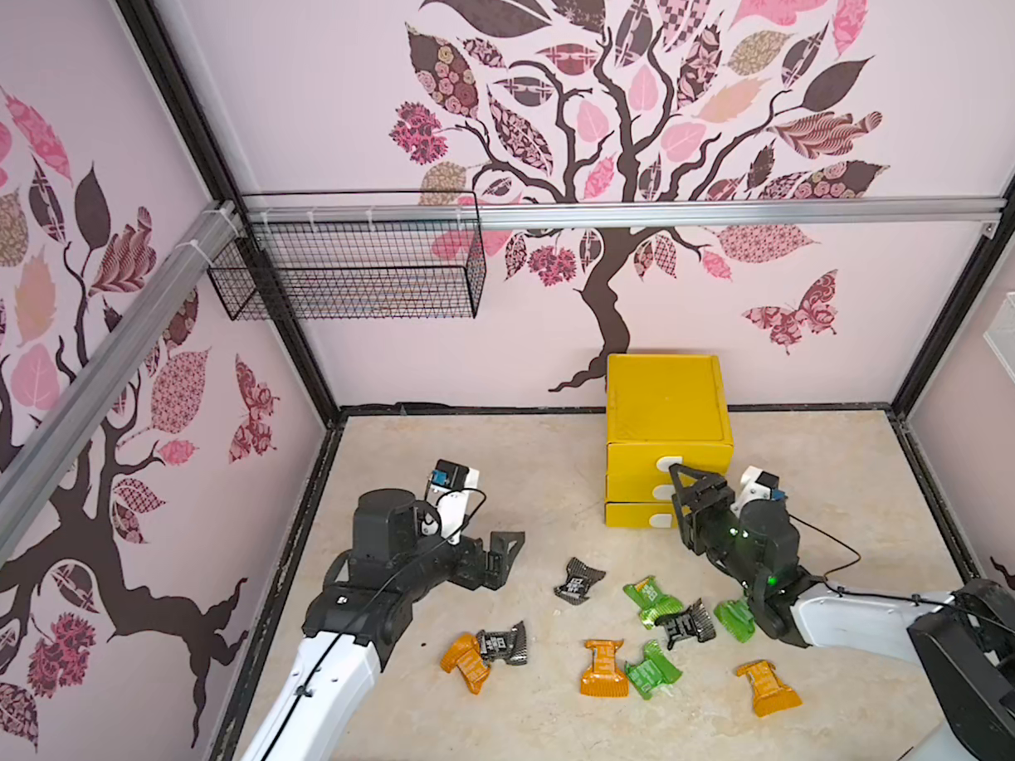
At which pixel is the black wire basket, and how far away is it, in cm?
(265, 270), 99.7 cm
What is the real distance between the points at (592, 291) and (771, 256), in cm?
31.5
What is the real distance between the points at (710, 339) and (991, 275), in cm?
47.2
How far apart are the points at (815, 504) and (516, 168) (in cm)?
75.9
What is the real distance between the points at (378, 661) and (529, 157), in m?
0.750
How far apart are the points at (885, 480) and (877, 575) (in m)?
0.204
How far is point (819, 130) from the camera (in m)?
0.878
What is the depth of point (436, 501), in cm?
68.0
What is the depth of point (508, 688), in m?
0.879
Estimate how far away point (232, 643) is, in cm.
93.0
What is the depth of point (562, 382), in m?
1.234
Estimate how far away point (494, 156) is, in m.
0.917
